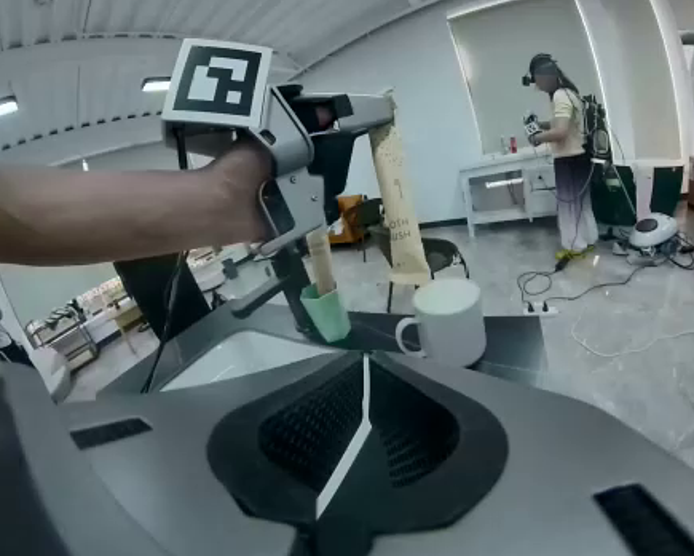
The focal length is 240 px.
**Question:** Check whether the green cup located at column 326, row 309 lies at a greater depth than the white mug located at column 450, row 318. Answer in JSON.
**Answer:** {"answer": true}

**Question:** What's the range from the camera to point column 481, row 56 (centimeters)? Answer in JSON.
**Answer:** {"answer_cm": 172.2}

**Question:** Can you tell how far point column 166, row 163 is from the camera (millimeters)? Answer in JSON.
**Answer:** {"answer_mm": 3192}

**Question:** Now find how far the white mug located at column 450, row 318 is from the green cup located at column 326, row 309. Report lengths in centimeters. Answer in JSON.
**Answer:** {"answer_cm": 20.1}

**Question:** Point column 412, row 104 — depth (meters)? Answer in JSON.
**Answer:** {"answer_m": 2.334}

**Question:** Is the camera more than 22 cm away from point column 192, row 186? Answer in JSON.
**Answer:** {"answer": false}

